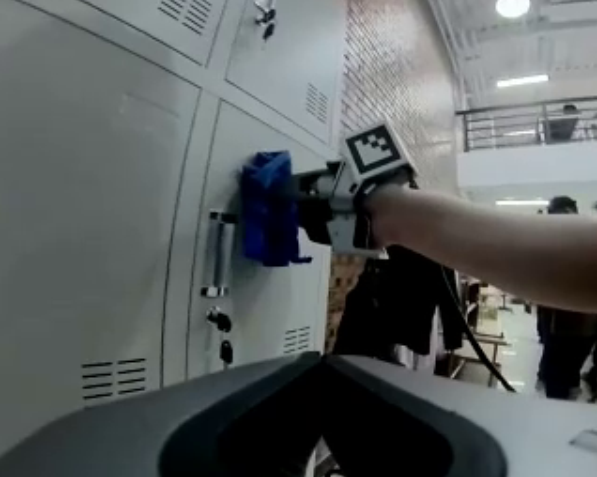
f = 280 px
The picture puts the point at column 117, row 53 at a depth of 235 millimeters.
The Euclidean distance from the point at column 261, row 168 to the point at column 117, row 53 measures 218 millimeters.
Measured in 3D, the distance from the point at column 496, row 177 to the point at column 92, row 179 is 5044 millimeters.
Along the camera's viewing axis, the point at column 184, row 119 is 305 millimeters out.
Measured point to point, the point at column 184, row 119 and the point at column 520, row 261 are 403 millimeters apart.
